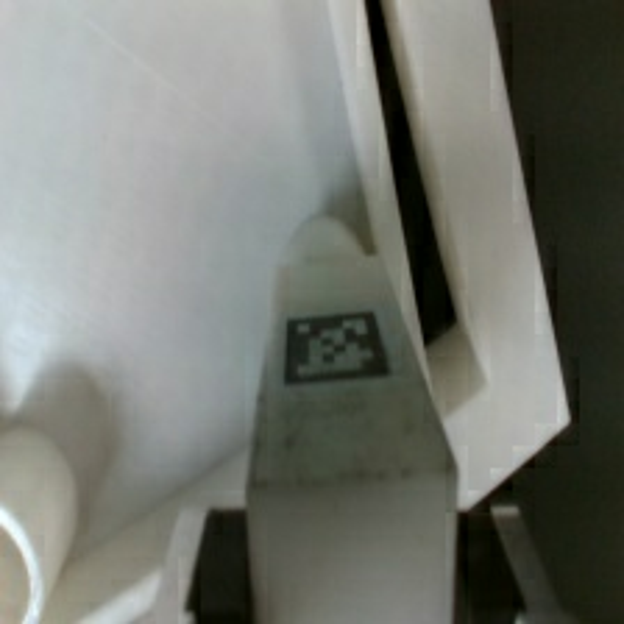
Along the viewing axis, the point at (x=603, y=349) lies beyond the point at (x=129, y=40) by 2.3 cm.
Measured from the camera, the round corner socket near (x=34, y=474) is 14.5 cm away.
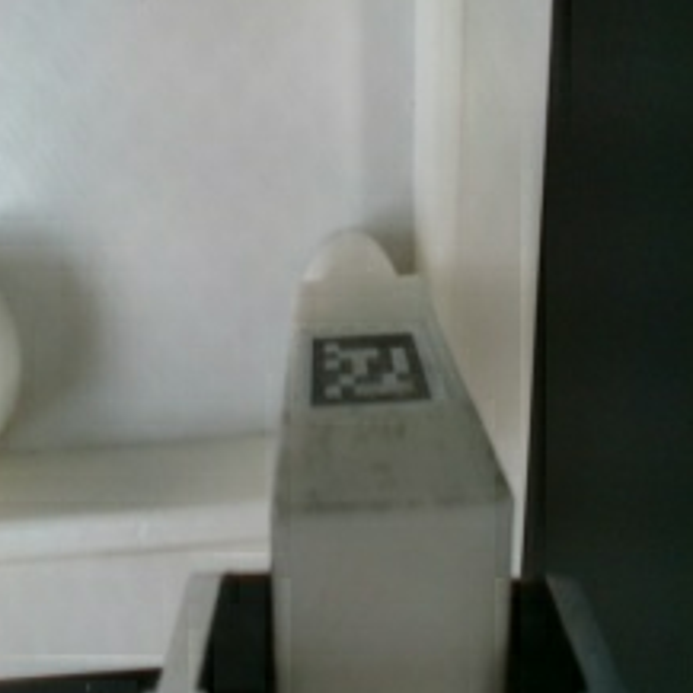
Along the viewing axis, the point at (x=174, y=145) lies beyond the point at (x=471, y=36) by 2.5 cm.
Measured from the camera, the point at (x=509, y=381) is 13.3 cm away.
